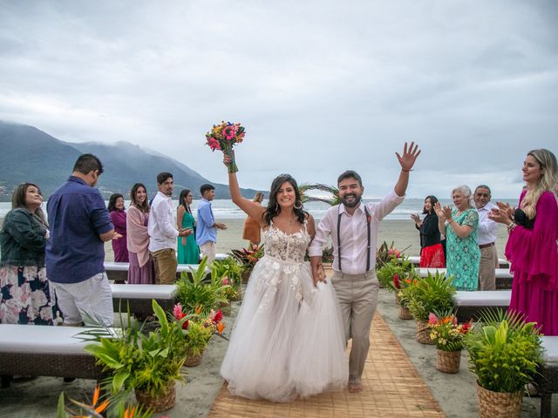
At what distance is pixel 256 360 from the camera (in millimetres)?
3684

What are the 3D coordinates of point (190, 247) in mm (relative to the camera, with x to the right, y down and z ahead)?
(-1827, 801, 8633)

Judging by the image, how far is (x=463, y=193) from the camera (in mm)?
5547

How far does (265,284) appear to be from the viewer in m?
3.99

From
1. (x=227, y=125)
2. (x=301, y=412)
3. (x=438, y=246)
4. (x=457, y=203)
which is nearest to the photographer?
(x=301, y=412)

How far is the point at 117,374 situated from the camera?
3.27 meters

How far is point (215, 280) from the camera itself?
642cm

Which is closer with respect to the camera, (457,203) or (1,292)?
(1,292)

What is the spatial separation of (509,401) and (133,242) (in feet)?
17.7

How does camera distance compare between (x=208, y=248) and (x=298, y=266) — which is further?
(x=208, y=248)

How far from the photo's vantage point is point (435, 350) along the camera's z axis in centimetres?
518

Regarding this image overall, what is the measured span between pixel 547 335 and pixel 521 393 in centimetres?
81

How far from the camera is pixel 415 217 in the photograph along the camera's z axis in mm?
8078

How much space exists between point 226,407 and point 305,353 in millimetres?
826

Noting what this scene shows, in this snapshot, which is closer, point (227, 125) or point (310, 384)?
point (310, 384)

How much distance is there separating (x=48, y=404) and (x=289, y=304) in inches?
93.0

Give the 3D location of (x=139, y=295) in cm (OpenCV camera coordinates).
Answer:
(-179, 111, 535)

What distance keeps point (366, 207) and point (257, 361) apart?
1733 mm

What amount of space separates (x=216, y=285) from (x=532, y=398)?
401 centimetres

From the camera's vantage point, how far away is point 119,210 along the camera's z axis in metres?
7.80

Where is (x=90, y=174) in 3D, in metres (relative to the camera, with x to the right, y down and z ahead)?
(-1.82, -0.33, 4.03)

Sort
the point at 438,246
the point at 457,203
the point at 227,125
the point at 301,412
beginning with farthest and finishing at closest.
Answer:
the point at 438,246 > the point at 457,203 > the point at 227,125 > the point at 301,412

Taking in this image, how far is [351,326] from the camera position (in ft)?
13.3
